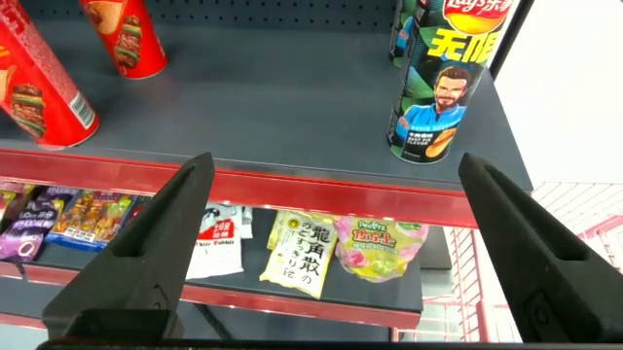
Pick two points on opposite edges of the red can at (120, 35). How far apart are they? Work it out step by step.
Real span ~ 5.9 cm
Edges: (104, 44), (150, 21)
Span in pixels = sqrt((150 - 104)**2 + (44 - 21)**2) = 51 px
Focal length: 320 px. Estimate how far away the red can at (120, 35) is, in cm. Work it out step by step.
Distance = focal length * real span / span in pixels = 320 * 5.9 / 51 = 37.0 cm
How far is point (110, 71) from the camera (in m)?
0.447
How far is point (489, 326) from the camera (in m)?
0.419
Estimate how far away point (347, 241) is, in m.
0.612
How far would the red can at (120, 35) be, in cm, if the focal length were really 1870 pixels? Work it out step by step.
Distance = focal length * real span / span in pixels = 1870 * 5.9 / 51 = 216.3 cm
